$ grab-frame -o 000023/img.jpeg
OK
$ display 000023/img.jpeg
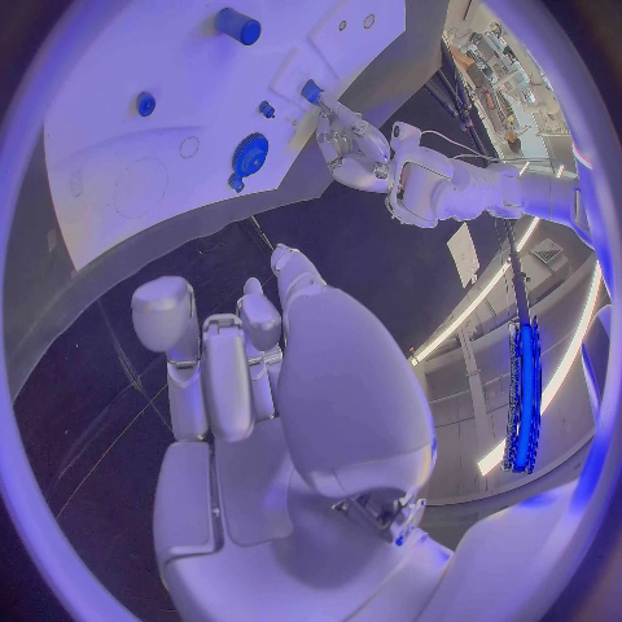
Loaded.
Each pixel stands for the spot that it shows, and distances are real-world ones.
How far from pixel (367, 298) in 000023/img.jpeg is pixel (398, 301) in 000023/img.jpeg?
roughly 7.9 inches
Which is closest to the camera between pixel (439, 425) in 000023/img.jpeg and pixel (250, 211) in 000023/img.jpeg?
pixel (250, 211) in 000023/img.jpeg
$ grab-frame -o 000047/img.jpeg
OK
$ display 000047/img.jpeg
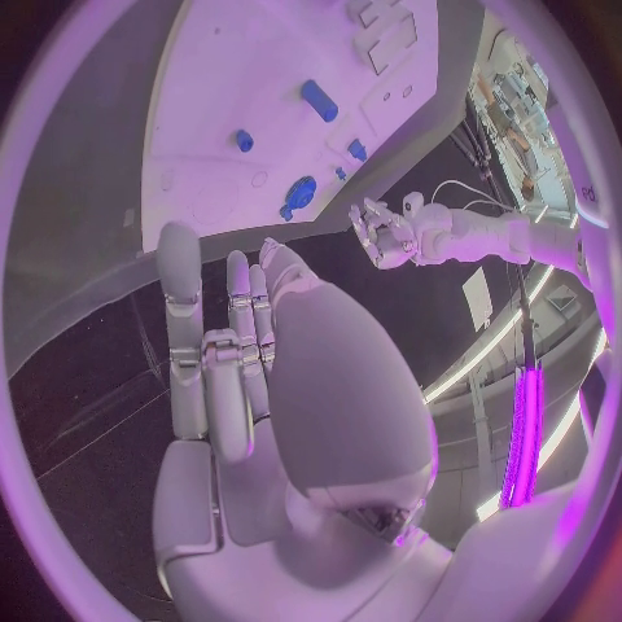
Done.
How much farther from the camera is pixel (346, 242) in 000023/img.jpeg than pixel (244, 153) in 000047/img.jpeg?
31.9 inches
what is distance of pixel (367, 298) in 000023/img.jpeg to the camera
roughly 40.3 inches
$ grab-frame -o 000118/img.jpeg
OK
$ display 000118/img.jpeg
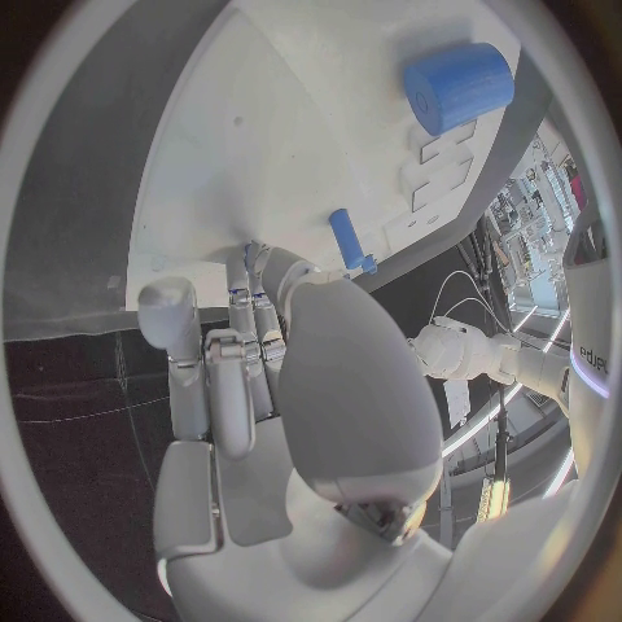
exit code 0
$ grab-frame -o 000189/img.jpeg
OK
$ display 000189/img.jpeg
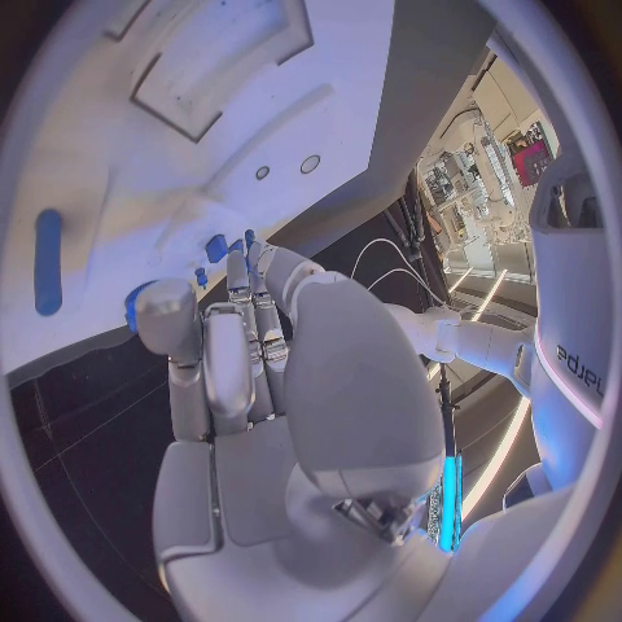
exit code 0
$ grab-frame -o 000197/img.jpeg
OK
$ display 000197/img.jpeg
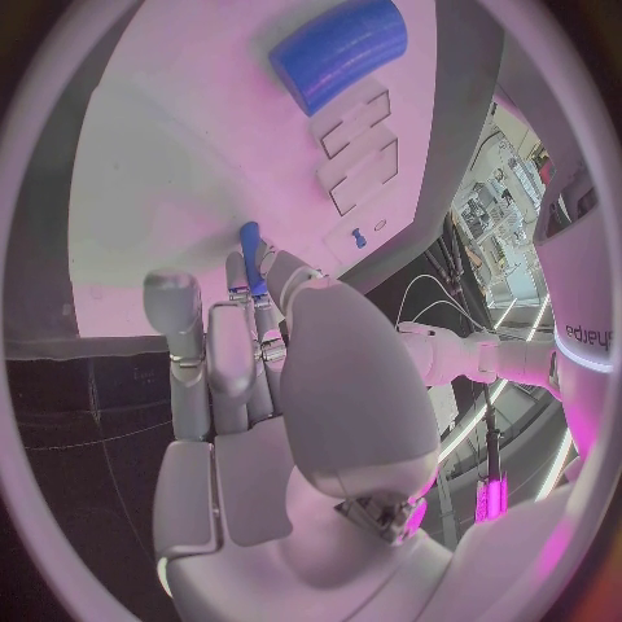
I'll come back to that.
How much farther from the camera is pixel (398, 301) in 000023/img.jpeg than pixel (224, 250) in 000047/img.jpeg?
27.0 inches
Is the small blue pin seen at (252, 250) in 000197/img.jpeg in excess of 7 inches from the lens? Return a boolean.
false
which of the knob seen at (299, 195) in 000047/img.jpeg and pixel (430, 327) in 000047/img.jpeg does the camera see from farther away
pixel (430, 327) in 000047/img.jpeg
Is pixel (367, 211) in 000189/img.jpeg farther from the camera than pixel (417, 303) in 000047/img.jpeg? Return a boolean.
false
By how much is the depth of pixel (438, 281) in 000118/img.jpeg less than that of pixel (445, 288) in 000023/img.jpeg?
12.4 inches
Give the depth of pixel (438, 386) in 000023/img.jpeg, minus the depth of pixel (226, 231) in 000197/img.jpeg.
91.5 inches
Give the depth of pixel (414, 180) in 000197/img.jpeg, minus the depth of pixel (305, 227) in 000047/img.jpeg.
-10.8 inches
